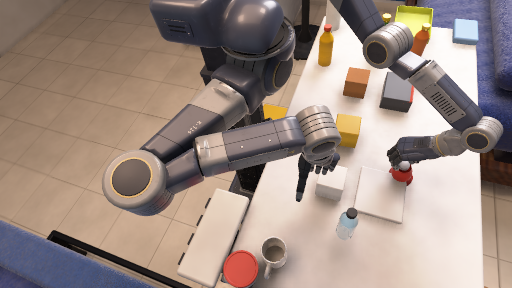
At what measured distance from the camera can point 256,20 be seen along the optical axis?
0.45 m

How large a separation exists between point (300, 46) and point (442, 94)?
185.7 centimetres

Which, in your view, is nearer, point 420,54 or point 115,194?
point 115,194

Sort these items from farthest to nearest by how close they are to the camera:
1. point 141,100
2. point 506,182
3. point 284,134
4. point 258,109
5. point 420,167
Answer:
point 141,100
point 506,182
point 258,109
point 420,167
point 284,134

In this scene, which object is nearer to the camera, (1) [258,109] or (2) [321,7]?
(1) [258,109]

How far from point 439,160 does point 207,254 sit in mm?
788

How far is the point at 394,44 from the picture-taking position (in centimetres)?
69.4

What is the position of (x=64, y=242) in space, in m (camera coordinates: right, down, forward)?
(-0.985, 0.507, 1.527)

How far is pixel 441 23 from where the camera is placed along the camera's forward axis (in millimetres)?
1633

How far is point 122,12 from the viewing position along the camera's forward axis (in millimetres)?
3085

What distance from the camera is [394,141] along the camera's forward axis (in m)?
1.02

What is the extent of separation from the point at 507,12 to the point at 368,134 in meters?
1.04

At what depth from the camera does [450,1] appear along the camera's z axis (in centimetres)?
173.1

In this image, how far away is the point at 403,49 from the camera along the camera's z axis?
0.71 metres

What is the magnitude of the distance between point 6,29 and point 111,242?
8.495ft

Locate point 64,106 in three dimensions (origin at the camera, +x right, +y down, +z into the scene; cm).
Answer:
(-153.7, -30.1, 238.2)

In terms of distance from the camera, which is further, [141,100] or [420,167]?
[141,100]

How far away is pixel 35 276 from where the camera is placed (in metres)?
0.99

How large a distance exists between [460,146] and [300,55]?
5.942ft

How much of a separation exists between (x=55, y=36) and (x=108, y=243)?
2393 millimetres

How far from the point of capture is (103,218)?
178.6 centimetres

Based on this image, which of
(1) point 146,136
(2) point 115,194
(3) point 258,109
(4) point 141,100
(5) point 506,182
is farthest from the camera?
(4) point 141,100

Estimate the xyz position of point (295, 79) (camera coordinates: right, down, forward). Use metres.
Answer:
(0.299, -0.489, 2.250)
